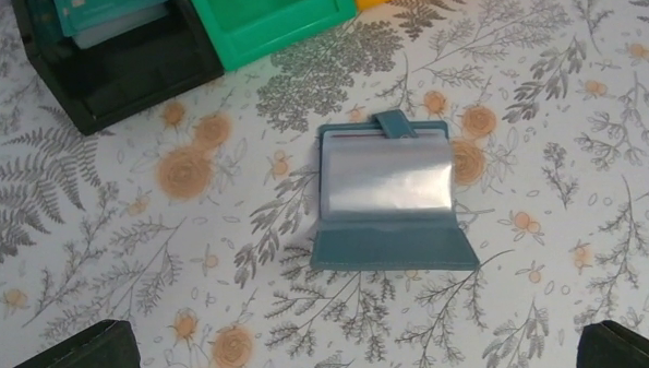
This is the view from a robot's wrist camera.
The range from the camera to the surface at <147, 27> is 438 mm.
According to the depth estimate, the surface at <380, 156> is 349 mm from the camera.
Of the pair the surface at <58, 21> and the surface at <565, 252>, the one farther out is the surface at <58, 21>.
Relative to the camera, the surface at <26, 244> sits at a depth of 377 mm.
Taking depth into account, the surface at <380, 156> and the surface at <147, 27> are 254 mm apart.
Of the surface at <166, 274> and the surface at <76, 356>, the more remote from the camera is the surface at <166, 274>.
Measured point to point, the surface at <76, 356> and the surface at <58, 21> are 431 mm apart.
